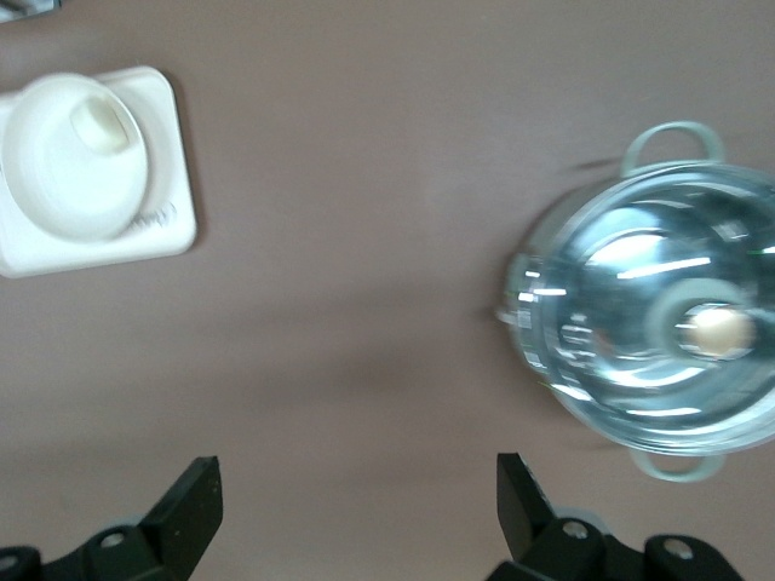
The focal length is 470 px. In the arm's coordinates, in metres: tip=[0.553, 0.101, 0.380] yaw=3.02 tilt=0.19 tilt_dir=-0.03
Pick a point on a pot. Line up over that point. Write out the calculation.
Pot: at (609, 301)
Where the gripper would land: (440, 299)
Error right in the image ≈ 0.177 m
Error up in the image ≈ 0.002 m
Image right, in the arm's axes = (cos(yaw), sin(yaw)) = (cos(3.02), sin(3.02)) = (-0.993, 0.121)
Image up, in the arm's axes = (-sin(yaw), cos(yaw)) = (-0.121, -0.993)
Move = error right × image right + error up × image up = 0.177 × (-0.993, 0.121) + 0.002 × (-0.121, -0.993) = (-0.176, 0.019) m
Goal = tip + move = (0.553, 0.101) + (-0.176, 0.019) = (0.377, 0.120) m
Distance to move = √((-0.176)² + 0.019²) = 0.177 m
Lined up before the move (within 0.02 m)? 0.177 ≥ 0.02, so no
